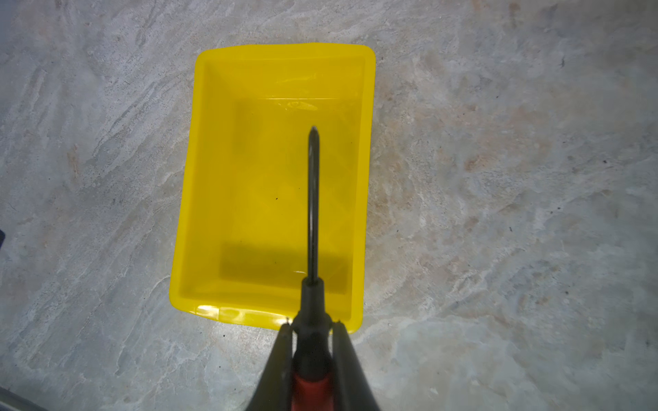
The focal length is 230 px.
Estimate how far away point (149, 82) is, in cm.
33.7
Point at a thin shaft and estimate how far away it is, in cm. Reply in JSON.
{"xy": [314, 137], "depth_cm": 10.2}
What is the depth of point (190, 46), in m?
0.333
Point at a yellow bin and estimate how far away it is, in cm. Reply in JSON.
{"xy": [268, 91], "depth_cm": 28.4}
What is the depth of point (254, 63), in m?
0.240
